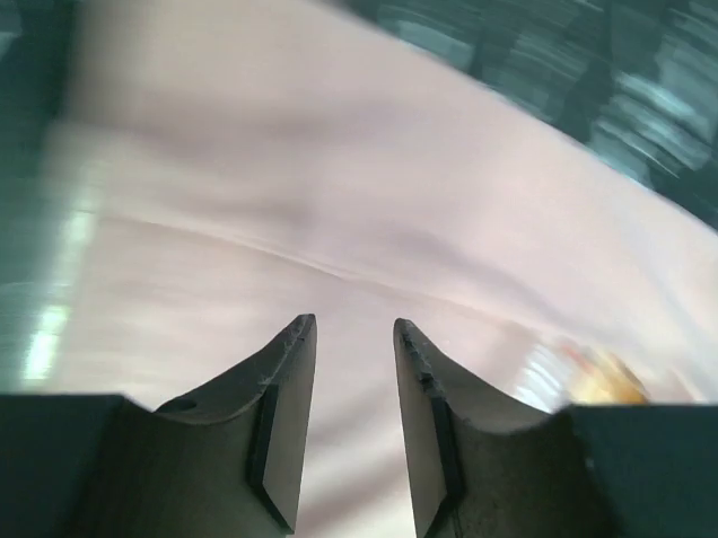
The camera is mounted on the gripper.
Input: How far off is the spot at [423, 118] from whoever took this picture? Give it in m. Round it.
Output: 0.25
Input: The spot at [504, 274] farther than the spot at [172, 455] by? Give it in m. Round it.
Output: 0.25
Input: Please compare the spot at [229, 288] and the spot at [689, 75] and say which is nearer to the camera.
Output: spot at [229, 288]
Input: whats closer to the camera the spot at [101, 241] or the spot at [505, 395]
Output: spot at [505, 395]
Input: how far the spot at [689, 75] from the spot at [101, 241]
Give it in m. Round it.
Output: 0.40
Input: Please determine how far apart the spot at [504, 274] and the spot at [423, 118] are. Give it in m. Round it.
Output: 0.12
